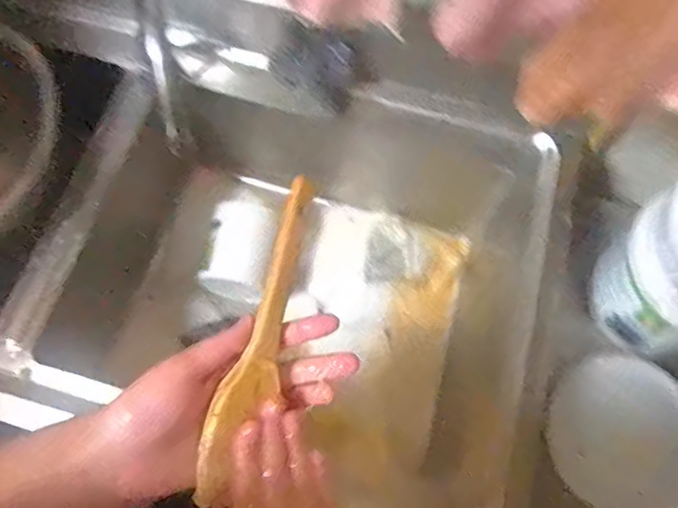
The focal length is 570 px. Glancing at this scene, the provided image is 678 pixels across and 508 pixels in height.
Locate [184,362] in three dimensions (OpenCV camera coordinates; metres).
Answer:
(-0.092, 0.065, 0.337)

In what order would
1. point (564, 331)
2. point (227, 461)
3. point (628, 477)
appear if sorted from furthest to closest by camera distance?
point (564, 331) → point (628, 477) → point (227, 461)

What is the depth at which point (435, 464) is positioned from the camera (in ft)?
2.556

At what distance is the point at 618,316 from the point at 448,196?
29.5cm

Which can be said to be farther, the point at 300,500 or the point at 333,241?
the point at 333,241

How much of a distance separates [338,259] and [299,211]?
0.561 m

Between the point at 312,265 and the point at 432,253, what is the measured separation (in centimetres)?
19.5

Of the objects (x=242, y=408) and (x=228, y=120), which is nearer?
(x=242, y=408)

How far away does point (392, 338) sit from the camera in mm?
881

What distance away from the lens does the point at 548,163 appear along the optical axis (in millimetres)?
758

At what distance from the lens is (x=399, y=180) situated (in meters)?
0.923

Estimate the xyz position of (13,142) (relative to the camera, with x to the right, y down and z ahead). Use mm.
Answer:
(-415, -142, 721)

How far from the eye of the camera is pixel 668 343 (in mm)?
744

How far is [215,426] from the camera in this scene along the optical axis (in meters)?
0.336

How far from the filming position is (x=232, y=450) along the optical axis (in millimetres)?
338

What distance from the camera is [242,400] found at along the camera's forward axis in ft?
1.128

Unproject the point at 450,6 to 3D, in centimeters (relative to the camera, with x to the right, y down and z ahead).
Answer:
(5.2, -11.7, 27.0)

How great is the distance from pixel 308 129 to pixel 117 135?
31.5cm

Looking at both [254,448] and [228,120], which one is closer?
[254,448]

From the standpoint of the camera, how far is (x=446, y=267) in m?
0.909

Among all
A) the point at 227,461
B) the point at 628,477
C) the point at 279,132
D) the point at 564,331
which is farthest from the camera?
the point at 279,132

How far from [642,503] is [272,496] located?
579 mm

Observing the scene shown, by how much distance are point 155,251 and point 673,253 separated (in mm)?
721
